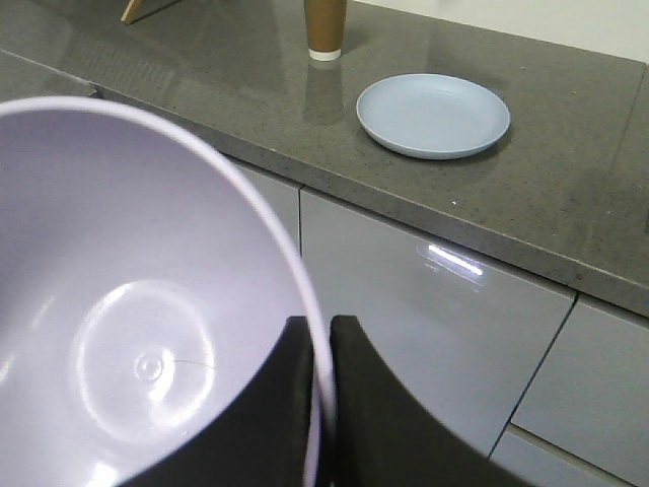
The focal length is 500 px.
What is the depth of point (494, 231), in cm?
59.7
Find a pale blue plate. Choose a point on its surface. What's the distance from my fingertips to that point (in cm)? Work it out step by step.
Where the fingertips would meet: pixel (324, 352), depth ≈ 12.0 cm
Pale blue plate: pixel (422, 116), depth ≈ 77.5 cm
Ahead = object depth − fingertip depth = 77.5 − 12.0 = 65.5 cm
Right of the fingertips ≈ 15.2 cm
Down from the fingertips ≈ -20.2 cm
Distance = √(ahead² + right² + down²) = √(65.5² + 15.2² + (-20.2)²) = 70.2 cm
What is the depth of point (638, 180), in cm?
66.7
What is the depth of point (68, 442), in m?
0.15
